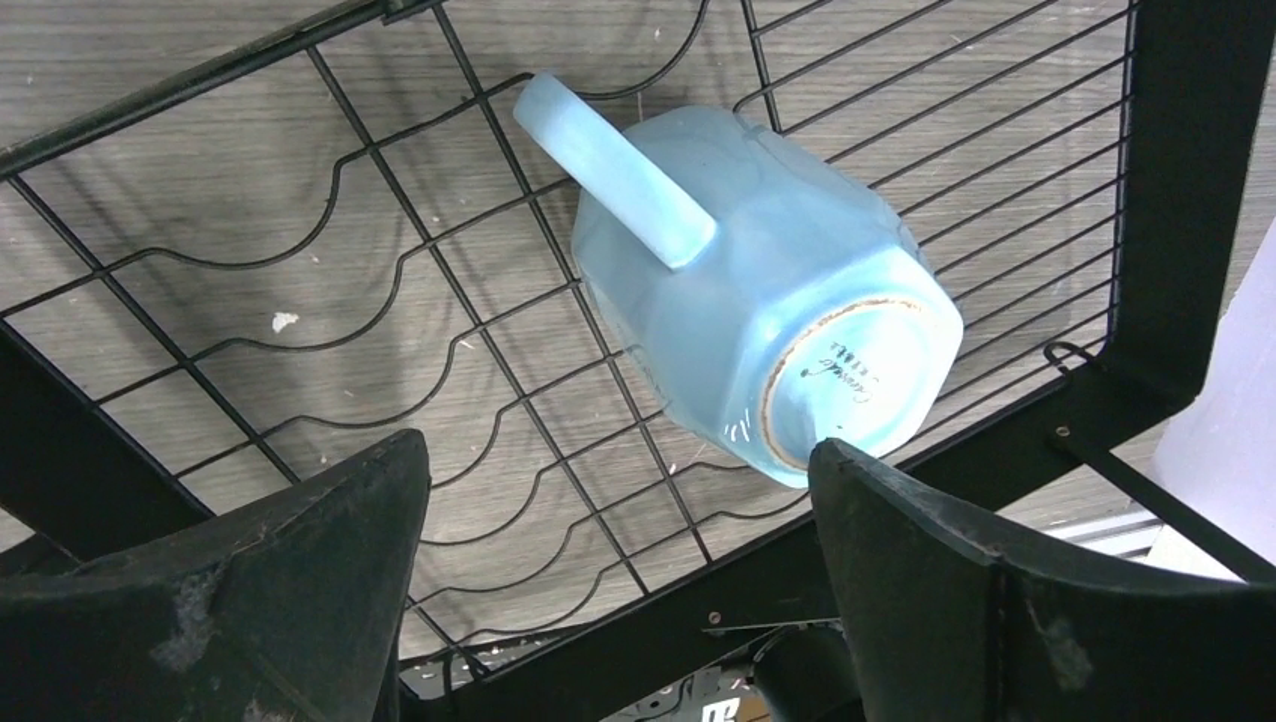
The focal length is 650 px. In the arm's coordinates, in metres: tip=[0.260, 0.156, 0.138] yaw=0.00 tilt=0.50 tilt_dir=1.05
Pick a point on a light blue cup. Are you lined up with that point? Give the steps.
Light blue cup: at (772, 301)
Where the gripper would land: (537, 281)
Offset right in the picture ≈ 0.032 m
Offset up in the picture ≈ 0.035 m, ignoring height (the point only appears below the landing spot because of the viewpoint)
Picture right, in the arm's axes = (cos(yaw), sin(yaw)) = (cos(0.00), sin(0.00)) = (1.000, 0.000)
Picture up, in the arm's axes = (-sin(yaw), cos(yaw)) = (0.000, 1.000)
Move = offset right · picture right + offset up · picture up = 0.032 · (1.000, 0.000) + 0.035 · (0.000, 1.000) = (0.032, 0.035) m
New position = tip + move = (0.260, 0.156) + (0.032, 0.035) = (0.292, 0.191) m
Length of the move = √(0.032² + 0.035²) = 0.047 m
Lined up (within 0.02 m)? 0.047 ≥ 0.02, so no
